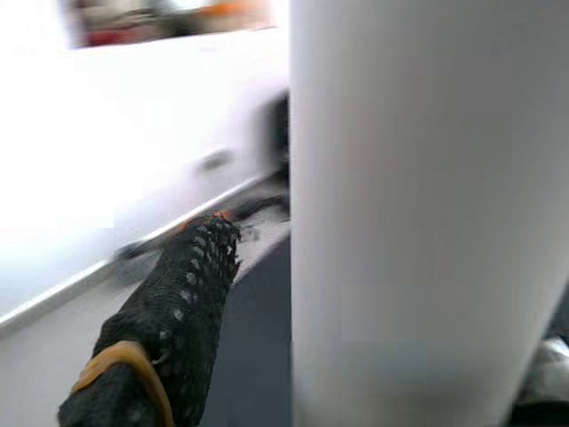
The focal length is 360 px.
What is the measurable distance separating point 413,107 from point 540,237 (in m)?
0.035

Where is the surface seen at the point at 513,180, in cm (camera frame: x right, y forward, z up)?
(4.0, 6.4, 0.5)

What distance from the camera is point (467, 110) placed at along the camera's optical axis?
0.061 metres

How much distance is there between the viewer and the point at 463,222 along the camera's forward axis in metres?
0.066

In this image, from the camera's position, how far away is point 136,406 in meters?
0.067

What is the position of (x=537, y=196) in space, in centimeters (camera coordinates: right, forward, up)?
(4.6, 6.6, 0.2)

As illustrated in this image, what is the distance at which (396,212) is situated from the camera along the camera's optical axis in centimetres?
6.8

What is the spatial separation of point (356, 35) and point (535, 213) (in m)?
0.046

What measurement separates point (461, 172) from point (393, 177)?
0.012 metres

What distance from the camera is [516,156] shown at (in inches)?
2.47

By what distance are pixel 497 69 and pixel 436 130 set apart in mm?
13

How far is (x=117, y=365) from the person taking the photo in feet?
0.217

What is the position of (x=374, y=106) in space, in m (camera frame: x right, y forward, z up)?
(0.016, 0.065, 0.018)

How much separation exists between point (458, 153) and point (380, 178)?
1.4 cm

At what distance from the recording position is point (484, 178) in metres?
0.064

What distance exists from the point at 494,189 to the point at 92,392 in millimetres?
81

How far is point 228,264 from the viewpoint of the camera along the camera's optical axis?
9.2 centimetres

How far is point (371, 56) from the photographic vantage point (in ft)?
0.207
